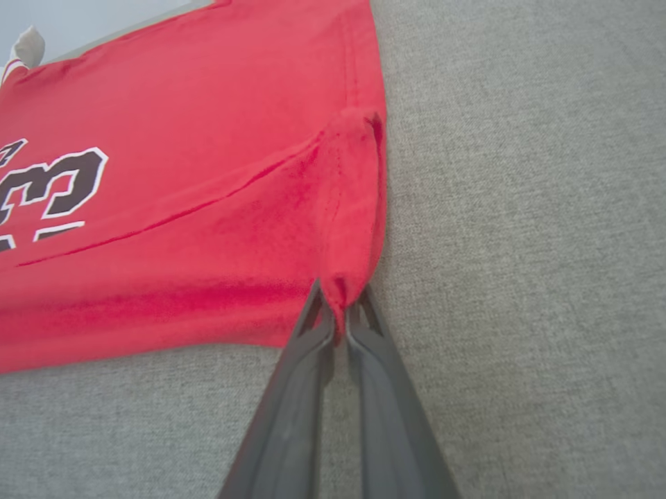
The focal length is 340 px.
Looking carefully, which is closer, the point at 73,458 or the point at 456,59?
the point at 73,458

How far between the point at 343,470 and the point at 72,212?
0.558ft

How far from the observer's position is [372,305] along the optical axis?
9.1 centimetres

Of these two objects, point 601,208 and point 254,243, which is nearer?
point 601,208

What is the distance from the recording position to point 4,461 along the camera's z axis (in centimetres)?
11.8

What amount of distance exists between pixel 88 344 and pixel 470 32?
21.7 cm

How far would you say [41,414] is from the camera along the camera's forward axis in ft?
0.40

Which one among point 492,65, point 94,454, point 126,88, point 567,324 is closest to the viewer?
point 567,324

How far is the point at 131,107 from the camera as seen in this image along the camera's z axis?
207 mm

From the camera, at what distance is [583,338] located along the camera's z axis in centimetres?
8.4

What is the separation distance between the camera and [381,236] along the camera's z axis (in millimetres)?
115

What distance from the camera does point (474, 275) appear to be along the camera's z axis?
0.333 feet

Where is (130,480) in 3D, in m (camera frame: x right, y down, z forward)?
(-0.063, 0.072, 0.102)

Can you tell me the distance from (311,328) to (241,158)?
0.321 ft

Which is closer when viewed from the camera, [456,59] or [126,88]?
[456,59]

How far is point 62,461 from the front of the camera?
11.2 cm

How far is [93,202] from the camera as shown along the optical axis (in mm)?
169

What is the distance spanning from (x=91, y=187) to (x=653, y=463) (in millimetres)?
236

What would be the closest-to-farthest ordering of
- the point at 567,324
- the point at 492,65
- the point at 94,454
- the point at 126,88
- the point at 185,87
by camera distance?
the point at 567,324
the point at 94,454
the point at 492,65
the point at 185,87
the point at 126,88

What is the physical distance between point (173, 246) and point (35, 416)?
81mm

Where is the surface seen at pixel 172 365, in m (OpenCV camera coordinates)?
(-0.056, 0.041, 0.119)

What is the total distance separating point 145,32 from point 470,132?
262mm

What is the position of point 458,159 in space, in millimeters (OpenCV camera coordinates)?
(47, -34, 126)
